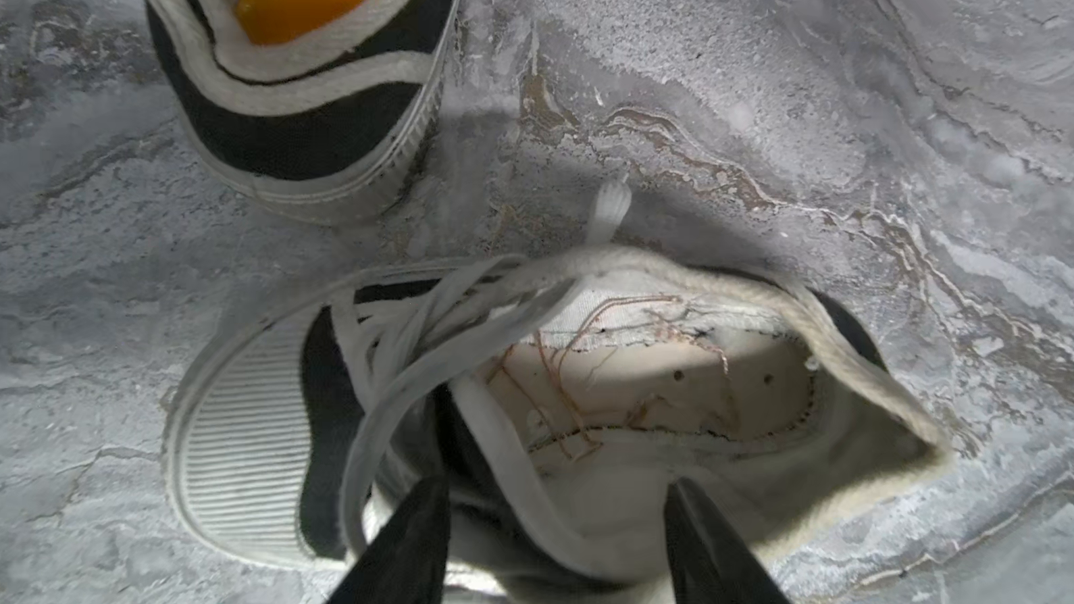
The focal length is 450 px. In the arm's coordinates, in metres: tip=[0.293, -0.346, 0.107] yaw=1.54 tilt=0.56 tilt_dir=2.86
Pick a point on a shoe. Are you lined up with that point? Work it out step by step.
Shoe: at (580, 377)
Spot straight below the gripper: (524, 399)
Offset right in the picture ~ 0.022 m
Offset up in the picture ~ 0.010 m
Picture right, in the arm's axes = (cos(yaw), sin(yaw)) = (cos(1.54), sin(1.54)) = (0.031, 1.000)
Picture up, in the arm's axes = (-sin(yaw), cos(yaw)) = (-1.000, 0.031)
Move = offset right * picture right + offset up * picture up = 0.022 * (0.031, 1.000) + 0.010 * (-1.000, 0.031) = (-0.009, 0.022) m
Goal = tip + move = (0.293, -0.346) + (-0.009, 0.022) = (0.284, -0.324) m
Distance to move = sqrt((-0.009)**2 + 0.022**2) = 0.024 m
Lined up (within 0.02 m)? 0.024 >= 0.02, so no
